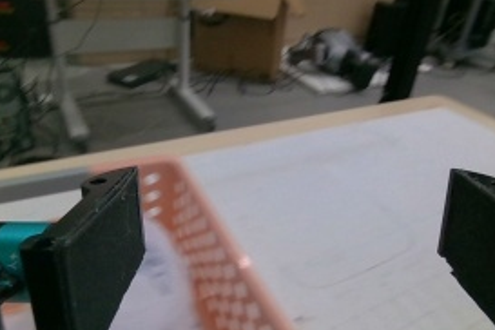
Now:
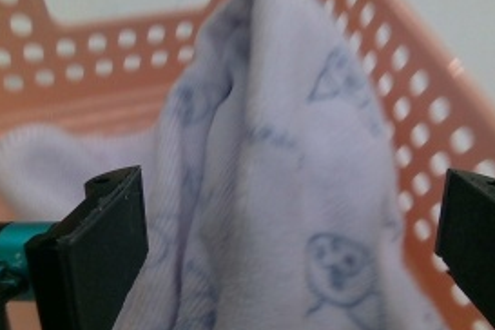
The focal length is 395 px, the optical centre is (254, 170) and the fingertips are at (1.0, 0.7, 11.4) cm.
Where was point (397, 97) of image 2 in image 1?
[214, 279]
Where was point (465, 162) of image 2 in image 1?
[254, 323]
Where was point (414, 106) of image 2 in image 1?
[225, 286]
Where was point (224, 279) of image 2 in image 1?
out of view
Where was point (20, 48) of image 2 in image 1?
out of view
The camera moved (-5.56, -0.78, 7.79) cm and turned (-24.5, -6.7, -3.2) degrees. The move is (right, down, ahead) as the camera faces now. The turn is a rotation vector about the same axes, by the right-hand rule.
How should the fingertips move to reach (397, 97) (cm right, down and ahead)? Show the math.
Same point in image 1: (214, 279)
Lens distortion: small
Without the rotation = (214, 279) rotated by (24.5, 6.7, 3.2) degrees = (260, 106)
Parallax in x = 260 − 397 = -137 px
Pixels from centre = 260 − 254 = 6 px
Depth = (focal length × move right − pixels from centre × move ahead) / parallax = (395 × (-5.56) − 6 × 7.79) / (-137) = (-2196.2 − 46.74) / (-137) = -2242.94 / (-137) = 16.4 cm
Right of the camera = (x − centre x) × depth / focal length = (397 − 254) × 16.4 / 395 = 5.9 cm
Down from the camera = (y − centre y) × depth / focal length = (97 − 170) × 16.4 / 395 = -3.0 cm
Offset = (right, down, depth) − fingertips = (5.9, -3.0, 16.4) − (1.0, 0.7, 11.4) = (4.9, -3.7, 5.0) cm
Between the fingers? no
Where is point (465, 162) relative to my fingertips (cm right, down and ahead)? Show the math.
Same point in image 1: (254, 323)
Lens distortion: small
Without the rotation = (254, 323) rotated by (24.5, 6.7, 3.2) degrees = (296, 148)
Parallax in x = 296 − 465 = -169 px
Pixels from centre = 296 − 254 = 42 px
Depth = (focal length × move right − pixels from centre × move ahead) / parallax = (395 × (-5.56) − 42 × 7.79) / (-169) = (-2196.2 − 327.18) / (-169) = -2523.38 / (-169) = 14.9 cm
Right of the camera = (x − centre x) × depth / focal length = (465 − 254) × 14.9 / 395 = 8.0 cm
Down from the camera = (y − centre y) × depth / focal length = (162 − 170) × 14.9 / 395 = -0.3 cm
Offset = (right, down, depth) − fingertips = (8.0, -0.3, 14.9) − (1.0, 0.7, 11.4) = (7.0, -1.0, 3.5) cm
Between the fingers? no
